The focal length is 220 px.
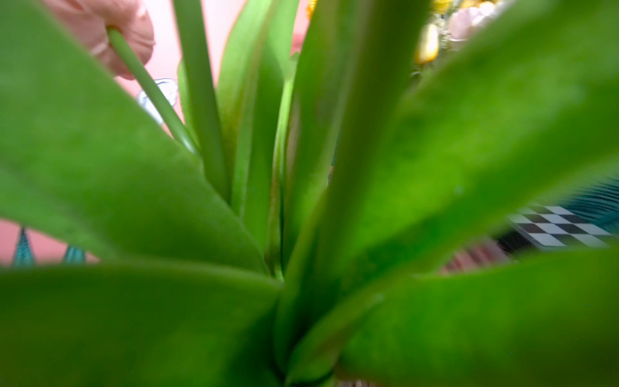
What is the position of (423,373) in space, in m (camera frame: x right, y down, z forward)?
(0.029, 0.042, 0.053)

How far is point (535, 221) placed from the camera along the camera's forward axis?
0.35 m

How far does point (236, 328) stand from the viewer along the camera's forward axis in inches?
2.36

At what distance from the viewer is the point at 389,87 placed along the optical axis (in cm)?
4.9

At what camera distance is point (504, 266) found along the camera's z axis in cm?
4.9

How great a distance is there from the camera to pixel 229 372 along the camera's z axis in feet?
0.20

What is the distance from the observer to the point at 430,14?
44 millimetres

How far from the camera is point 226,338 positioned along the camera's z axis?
59mm

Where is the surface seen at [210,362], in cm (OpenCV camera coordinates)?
(-2.4, 4.3, 5.7)

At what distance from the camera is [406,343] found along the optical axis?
0.06 m

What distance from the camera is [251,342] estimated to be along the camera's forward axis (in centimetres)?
6.3

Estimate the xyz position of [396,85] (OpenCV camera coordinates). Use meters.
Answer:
(0.021, -0.021, 0.049)
